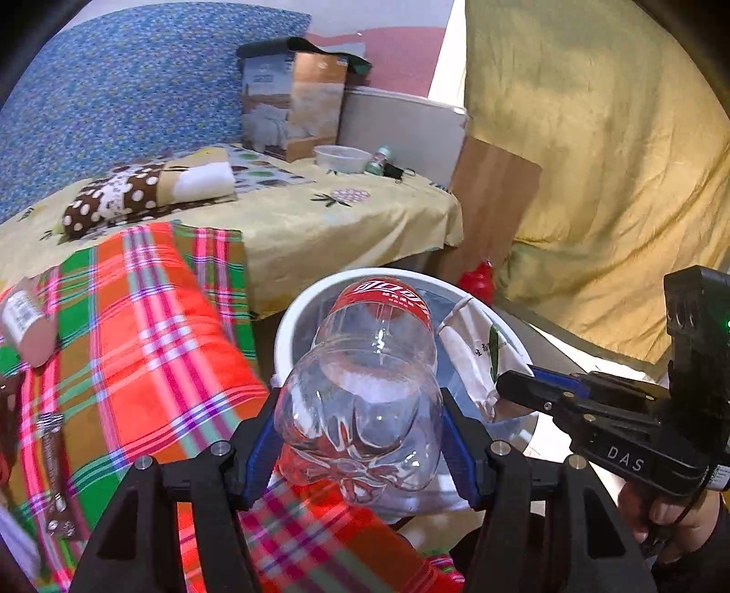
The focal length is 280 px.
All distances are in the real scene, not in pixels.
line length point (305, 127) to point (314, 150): 12 cm
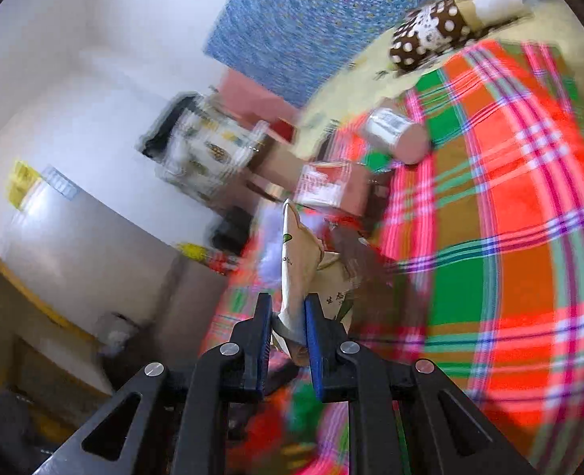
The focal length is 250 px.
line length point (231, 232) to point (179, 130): 60 cm
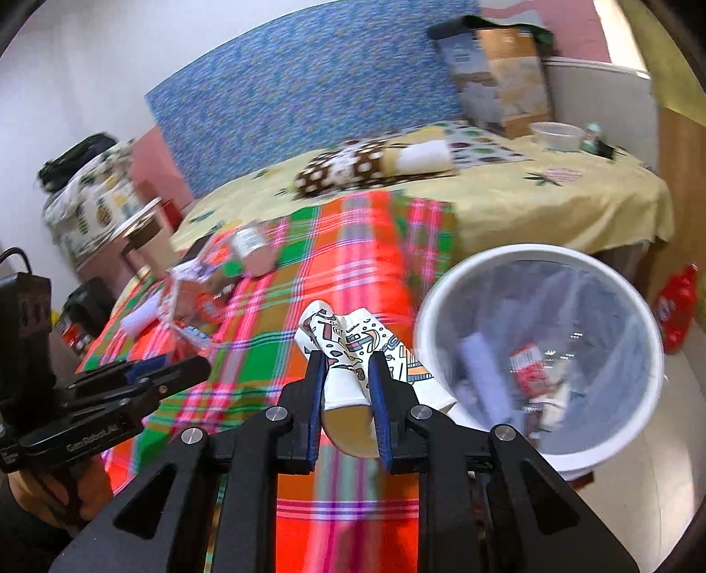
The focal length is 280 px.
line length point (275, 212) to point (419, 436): 85 cm
